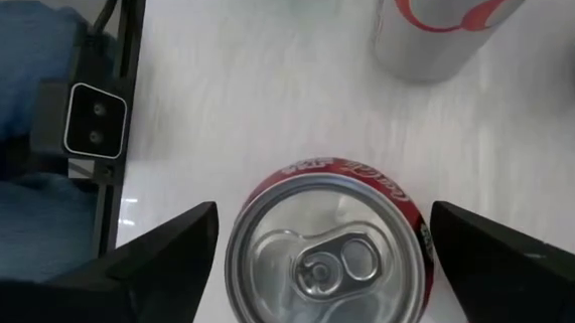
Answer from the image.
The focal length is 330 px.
### What's the camera's distance to the red cola can located at (327,262)? (in centimeters)
9.1

### how far between pixel (64,125) and the red cola can located at (327,262)
(in centimeters)
17.6

### In this image, is pixel (64,125) over 30 centimeters away from the camera?
No.

### Is distance camera to pixel (355,7) smaller than 9 centimeters?
No.

### Compute the depth of pixel (89,170) in camera coordinates. (in centimeters)
23.6

### What's the z-distance of pixel (102,133) from the camera? (in centimeters)
21.0

### Distance of pixel (453,167) relative to pixel (102,133)? (in centimeters)
22.1

### What's the range from the camera to pixel (482,181)? (in centimeters)
19.2

